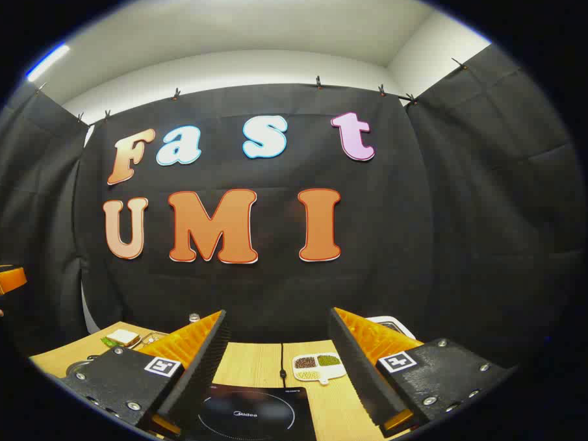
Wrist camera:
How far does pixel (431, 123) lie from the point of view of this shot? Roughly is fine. 796 mm
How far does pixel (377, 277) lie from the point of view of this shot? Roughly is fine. 791 mm
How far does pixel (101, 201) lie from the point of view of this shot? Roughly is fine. 679 mm
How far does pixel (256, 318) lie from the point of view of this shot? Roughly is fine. 743 mm
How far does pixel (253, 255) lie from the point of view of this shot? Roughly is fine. 767 mm
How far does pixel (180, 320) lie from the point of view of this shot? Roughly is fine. 692 mm
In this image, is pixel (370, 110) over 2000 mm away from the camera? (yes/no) no
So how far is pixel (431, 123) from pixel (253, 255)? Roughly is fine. 1136 mm
